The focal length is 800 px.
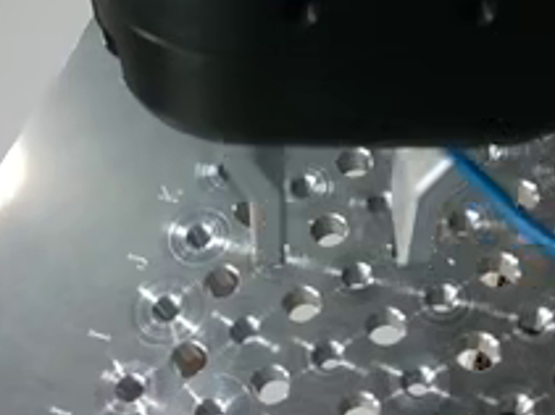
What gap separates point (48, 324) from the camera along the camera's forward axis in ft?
0.628

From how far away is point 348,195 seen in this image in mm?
195

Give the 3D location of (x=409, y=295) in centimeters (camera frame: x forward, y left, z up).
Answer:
(18.0, -3.0, -2.0)

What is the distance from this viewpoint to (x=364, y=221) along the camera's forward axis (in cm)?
19.1

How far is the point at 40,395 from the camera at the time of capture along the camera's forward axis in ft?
0.599

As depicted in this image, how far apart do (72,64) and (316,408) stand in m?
0.126

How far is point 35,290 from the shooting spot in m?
0.197

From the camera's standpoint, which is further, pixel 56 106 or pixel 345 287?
pixel 56 106

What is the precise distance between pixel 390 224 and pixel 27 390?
9.2cm

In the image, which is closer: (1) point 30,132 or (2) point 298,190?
(2) point 298,190

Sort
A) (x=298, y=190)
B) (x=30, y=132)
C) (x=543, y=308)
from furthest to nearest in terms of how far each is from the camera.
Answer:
(x=30, y=132) → (x=298, y=190) → (x=543, y=308)

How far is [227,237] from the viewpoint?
19.5cm

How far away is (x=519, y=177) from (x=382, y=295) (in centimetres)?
4.4

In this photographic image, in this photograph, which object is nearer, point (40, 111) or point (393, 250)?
point (393, 250)

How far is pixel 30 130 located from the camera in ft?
0.733

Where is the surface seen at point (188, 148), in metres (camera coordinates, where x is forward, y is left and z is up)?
(0.211, 0.024, 0.016)

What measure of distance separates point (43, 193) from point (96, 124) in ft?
0.079

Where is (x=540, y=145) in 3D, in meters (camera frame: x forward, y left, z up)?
(0.193, -0.064, 0.015)

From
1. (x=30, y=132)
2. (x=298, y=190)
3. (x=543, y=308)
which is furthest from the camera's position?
(x=30, y=132)

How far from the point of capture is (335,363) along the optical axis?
175 millimetres

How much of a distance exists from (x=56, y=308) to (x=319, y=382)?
0.067 meters

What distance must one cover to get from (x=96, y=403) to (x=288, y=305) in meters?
0.048

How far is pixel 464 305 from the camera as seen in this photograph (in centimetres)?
17.7
